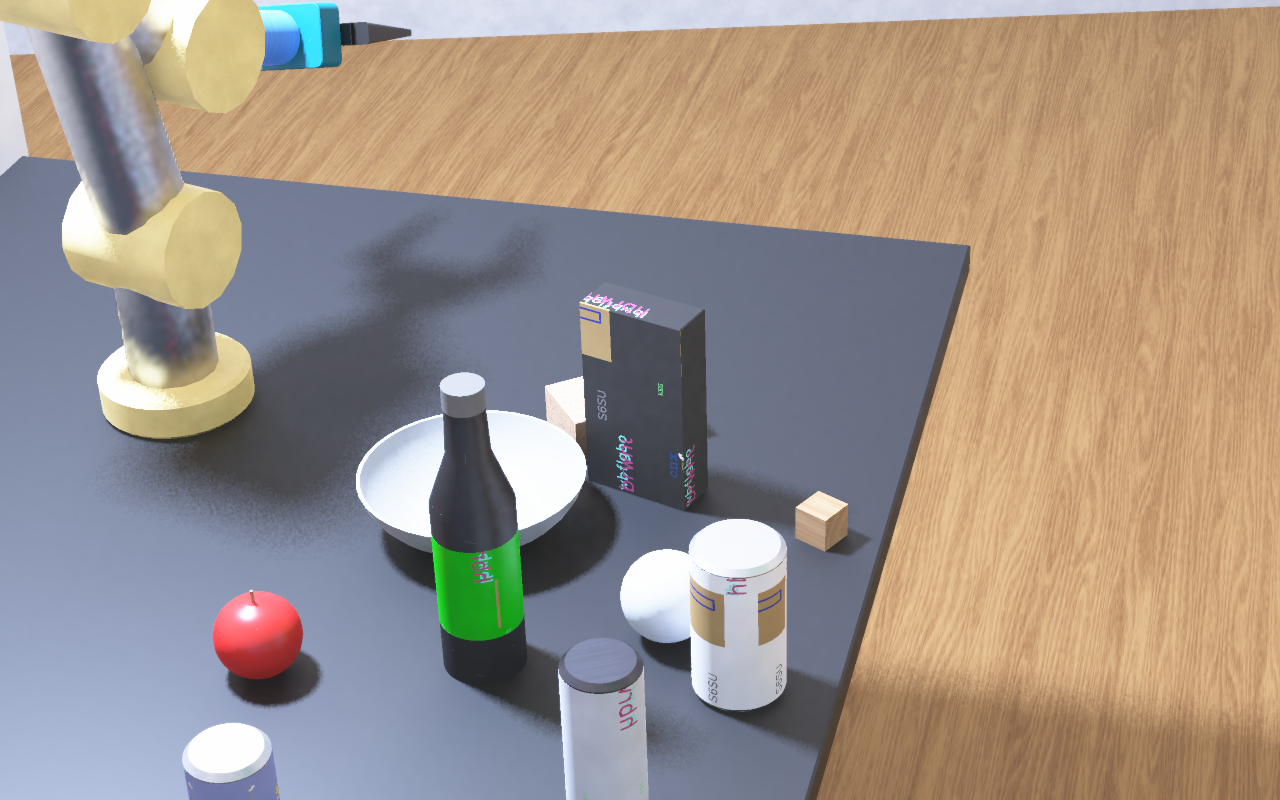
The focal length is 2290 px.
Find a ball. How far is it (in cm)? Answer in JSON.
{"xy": [658, 596], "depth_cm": 160.8}
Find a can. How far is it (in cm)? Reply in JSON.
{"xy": [738, 614], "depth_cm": 153.1}
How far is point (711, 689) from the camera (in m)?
1.57
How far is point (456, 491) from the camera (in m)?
1.54
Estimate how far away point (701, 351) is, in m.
1.74
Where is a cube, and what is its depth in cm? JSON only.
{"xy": [821, 521], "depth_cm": 172.5}
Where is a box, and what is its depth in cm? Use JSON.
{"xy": [645, 394], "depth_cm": 175.0}
